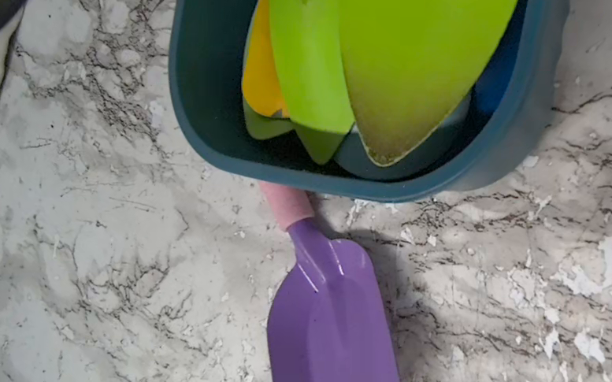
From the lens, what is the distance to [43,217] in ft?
1.43

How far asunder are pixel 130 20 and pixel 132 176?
0.10 metres

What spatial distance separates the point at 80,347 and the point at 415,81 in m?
0.31

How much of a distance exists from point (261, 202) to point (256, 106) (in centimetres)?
6.6

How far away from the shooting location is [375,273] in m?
0.23

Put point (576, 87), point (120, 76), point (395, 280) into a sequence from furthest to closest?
point (120, 76), point (395, 280), point (576, 87)

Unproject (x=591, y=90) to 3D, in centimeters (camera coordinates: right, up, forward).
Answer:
(11.4, 3.8, 19.3)

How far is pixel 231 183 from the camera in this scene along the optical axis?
1.047 feet

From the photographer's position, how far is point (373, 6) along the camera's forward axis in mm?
173

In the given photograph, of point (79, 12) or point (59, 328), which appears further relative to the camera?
point (79, 12)

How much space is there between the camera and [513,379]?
0.20 metres

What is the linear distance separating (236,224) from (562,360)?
0.615 feet

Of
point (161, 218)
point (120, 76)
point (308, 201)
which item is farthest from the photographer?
point (120, 76)

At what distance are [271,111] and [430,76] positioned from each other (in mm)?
95

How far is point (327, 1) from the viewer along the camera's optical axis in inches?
8.46

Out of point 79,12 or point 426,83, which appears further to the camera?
point 79,12

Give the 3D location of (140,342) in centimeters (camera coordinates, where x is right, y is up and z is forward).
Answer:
(-9.3, -8.5, 35.4)

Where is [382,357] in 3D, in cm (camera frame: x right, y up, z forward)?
(3.3, -6.6, 22.3)

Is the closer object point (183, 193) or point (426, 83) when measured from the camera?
point (426, 83)

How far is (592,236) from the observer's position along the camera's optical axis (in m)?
0.19

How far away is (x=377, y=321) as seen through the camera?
231 millimetres

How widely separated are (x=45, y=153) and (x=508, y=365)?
36.4cm

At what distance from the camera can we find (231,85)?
0.857 ft
